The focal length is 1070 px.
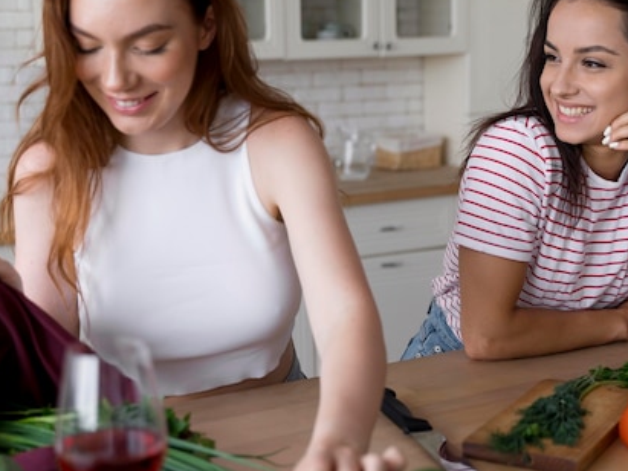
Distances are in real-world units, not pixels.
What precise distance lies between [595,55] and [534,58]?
23cm

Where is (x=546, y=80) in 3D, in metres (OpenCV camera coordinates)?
(0.46, -0.31, 2.10)

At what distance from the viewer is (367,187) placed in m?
4.06

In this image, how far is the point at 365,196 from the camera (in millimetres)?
3945

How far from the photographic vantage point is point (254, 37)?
405 centimetres

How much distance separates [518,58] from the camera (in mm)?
4559

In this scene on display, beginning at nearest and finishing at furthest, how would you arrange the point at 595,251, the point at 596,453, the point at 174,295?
the point at 596,453 → the point at 174,295 → the point at 595,251

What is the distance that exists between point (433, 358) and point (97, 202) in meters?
0.67

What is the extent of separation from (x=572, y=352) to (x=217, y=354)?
657mm

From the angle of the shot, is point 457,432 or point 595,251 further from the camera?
point 595,251

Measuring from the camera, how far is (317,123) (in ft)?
5.91

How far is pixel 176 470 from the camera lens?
1.19 m

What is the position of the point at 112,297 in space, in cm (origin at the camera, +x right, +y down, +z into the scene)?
(-34, 11, 183)

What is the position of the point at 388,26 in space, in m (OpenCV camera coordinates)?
(0.30, -0.84, 4.28)

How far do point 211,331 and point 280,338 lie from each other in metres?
0.15

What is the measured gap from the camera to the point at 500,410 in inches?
66.3

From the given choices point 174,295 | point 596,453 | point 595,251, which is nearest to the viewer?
point 596,453

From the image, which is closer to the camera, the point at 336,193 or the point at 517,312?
the point at 336,193

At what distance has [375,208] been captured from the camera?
158 inches

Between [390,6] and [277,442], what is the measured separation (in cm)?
302

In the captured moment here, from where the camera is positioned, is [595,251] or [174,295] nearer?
[174,295]

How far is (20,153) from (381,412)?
29.7 inches

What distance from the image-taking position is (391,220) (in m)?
4.06
